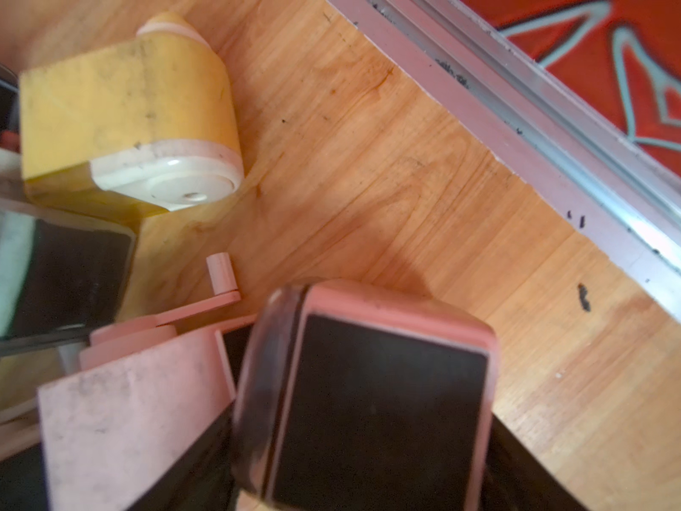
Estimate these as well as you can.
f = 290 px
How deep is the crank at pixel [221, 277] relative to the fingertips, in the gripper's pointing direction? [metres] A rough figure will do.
~0.07 m
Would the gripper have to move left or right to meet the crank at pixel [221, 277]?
Left
